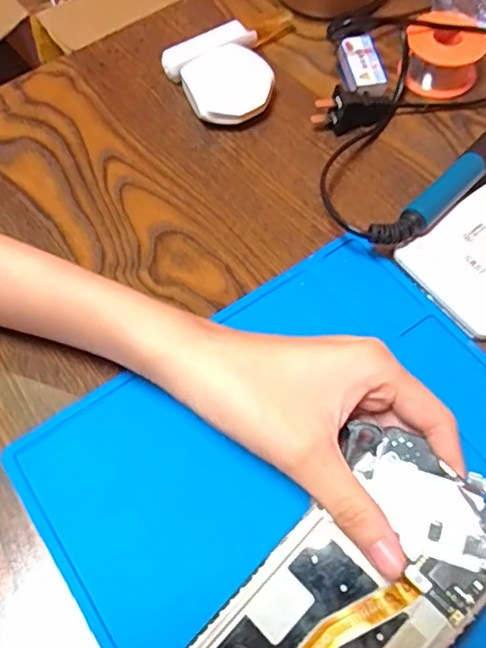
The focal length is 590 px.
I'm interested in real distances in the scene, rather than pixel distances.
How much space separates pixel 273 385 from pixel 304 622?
0.10m

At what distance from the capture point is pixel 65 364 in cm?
31.4

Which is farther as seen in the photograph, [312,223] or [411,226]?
[312,223]

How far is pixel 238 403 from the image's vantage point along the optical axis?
23.7 cm

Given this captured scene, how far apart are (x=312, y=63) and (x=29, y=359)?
291mm

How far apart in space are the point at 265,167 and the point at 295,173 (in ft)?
0.07

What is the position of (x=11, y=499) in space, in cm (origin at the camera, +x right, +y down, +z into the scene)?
(-11.1, 8.4, 28.3)

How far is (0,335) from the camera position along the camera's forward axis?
32.5 cm

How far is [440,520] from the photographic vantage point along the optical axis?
0.768 feet

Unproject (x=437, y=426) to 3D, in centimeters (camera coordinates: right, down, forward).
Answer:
(8.1, 4.3, 24.6)

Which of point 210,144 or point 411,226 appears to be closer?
point 411,226

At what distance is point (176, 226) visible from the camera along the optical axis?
356 millimetres

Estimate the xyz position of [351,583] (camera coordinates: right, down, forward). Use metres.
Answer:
(0.044, 0.104, 0.236)

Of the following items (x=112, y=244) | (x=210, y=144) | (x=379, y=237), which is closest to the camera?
(x=379, y=237)

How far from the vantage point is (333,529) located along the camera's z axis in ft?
0.80

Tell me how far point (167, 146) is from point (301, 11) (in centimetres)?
17.3

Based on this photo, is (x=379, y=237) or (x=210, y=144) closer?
(x=379, y=237)

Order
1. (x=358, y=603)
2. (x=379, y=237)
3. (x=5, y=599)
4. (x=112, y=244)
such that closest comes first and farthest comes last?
1. (x=358, y=603)
2. (x=5, y=599)
3. (x=379, y=237)
4. (x=112, y=244)

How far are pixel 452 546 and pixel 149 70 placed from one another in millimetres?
366

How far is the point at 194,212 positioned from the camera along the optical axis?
0.36 meters

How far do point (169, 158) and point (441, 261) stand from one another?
184 millimetres

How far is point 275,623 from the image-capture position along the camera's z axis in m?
0.24

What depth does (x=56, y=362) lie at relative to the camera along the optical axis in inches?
12.36
